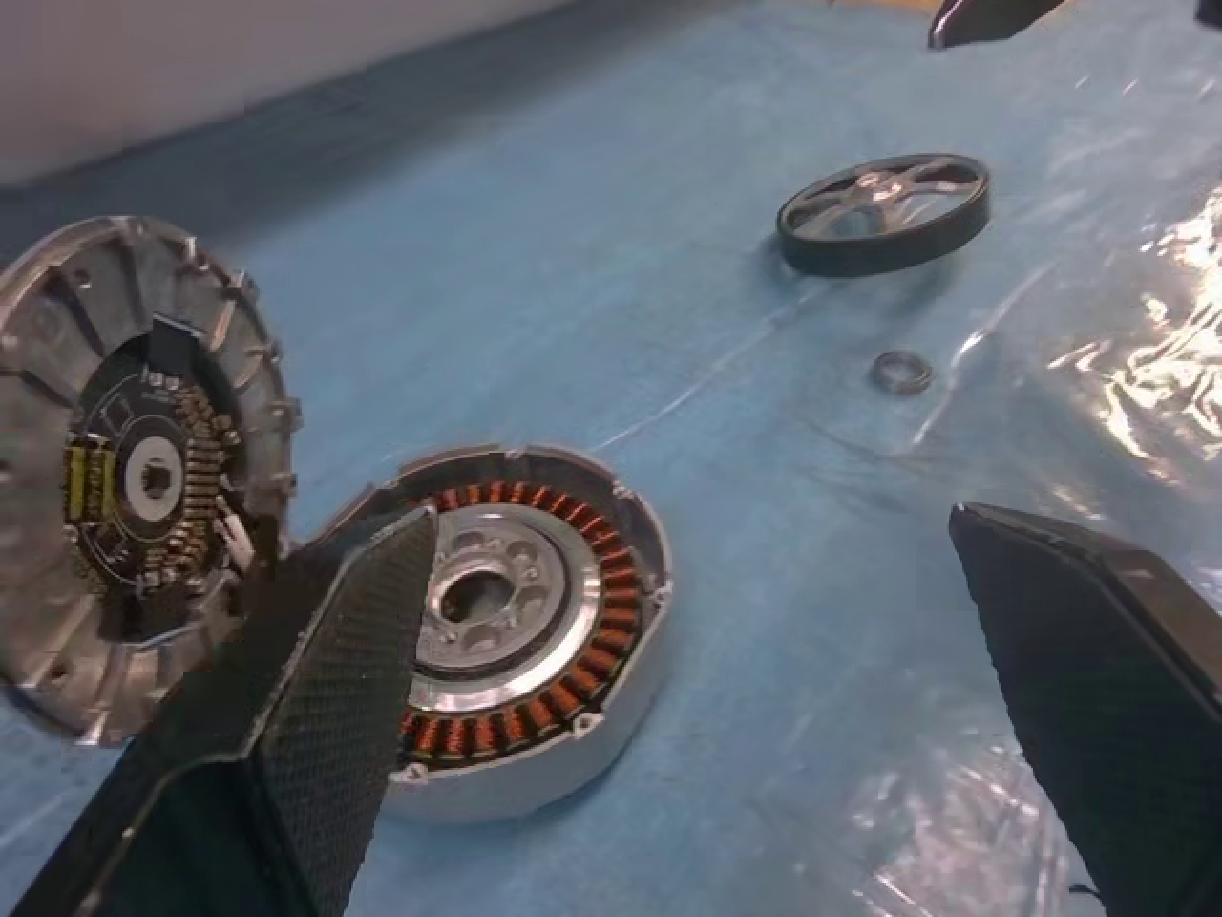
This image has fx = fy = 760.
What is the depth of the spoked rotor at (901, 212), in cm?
29.6
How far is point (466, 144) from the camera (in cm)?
45.1
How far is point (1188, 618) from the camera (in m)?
0.068
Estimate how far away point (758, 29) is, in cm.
57.4
